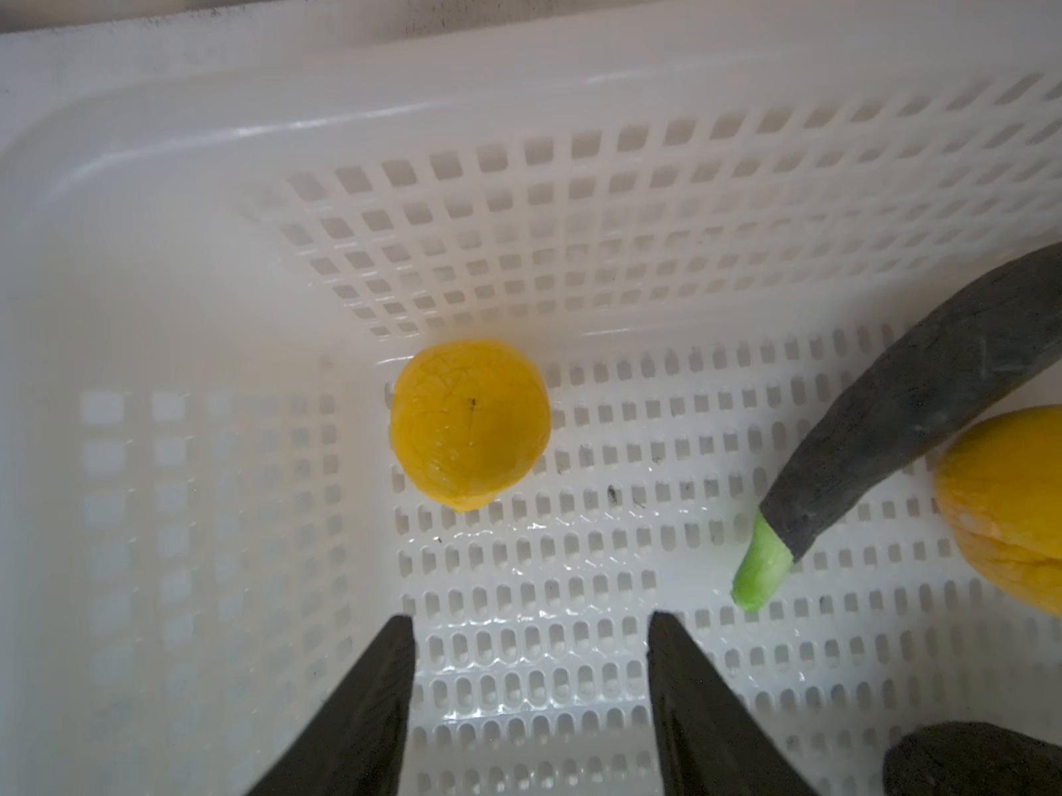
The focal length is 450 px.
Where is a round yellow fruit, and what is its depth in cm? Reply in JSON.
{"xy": [470, 423], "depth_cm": 13.2}
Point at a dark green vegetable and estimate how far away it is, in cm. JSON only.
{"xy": [954, 385], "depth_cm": 14.3}
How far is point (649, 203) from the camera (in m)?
0.120
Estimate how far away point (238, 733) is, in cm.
12.0
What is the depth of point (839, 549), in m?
0.173
